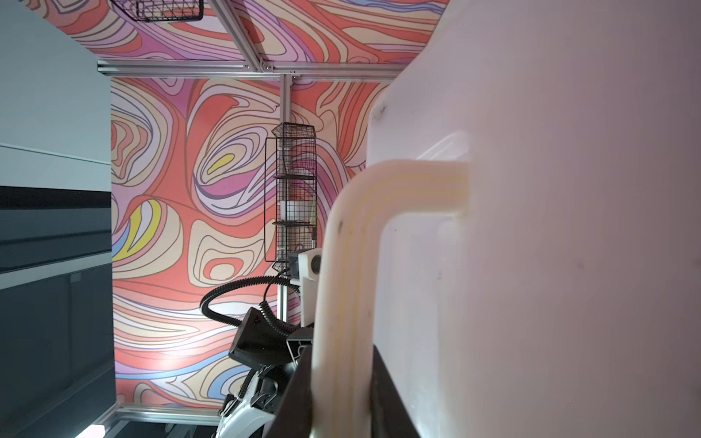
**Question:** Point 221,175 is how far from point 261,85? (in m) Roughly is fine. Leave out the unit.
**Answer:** 0.29

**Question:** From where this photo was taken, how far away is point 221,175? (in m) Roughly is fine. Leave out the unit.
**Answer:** 0.77

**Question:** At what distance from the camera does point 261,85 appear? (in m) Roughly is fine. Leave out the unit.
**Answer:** 0.76

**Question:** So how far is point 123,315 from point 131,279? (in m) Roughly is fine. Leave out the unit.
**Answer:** 0.12

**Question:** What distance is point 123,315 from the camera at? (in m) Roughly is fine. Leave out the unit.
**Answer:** 0.80

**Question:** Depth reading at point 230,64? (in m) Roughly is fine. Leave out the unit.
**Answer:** 0.73

